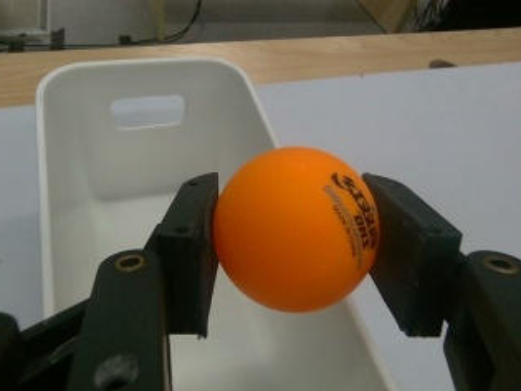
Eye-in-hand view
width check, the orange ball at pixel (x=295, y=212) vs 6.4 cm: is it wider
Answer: No
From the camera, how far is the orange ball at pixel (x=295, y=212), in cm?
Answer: The depth is 8.1 cm.
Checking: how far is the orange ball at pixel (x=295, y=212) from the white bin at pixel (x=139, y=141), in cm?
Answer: Around 16.3 cm, point to point.
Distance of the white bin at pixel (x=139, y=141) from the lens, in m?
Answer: 0.219 m.
